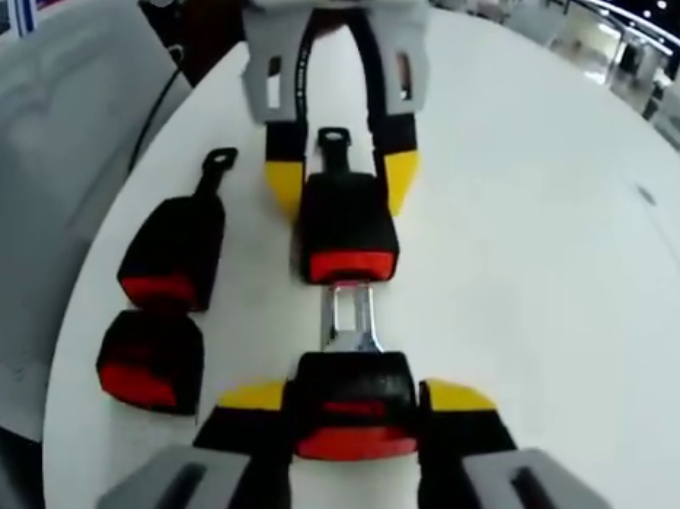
Does the gap between the lens and the spot at (227, 135) exceed 5 in? (Y/N)
Answer: Y
When you look at this photo, can you tell me which of the two, the spot at (379, 409) or the spot at (125, 282), is positioned farther away from the camera that took it?
Answer: the spot at (125, 282)
Which would the camera see as farther away: the spot at (584, 380) or the spot at (109, 381)?
Answer: the spot at (584, 380)
Compute the depth of the spot at (602, 170) in camera coordinates.
Answer: 11.0 in
What's the spatial distance between the spot at (109, 381) and the spot at (584, 380)?
Answer: 10.1 in
Distance of the spot at (216, 259) from the lens?
Answer: 6.5 in
Compute the norm of the vector from the spot at (379, 409) to the spot at (125, 282).
Answer: 5.3 in
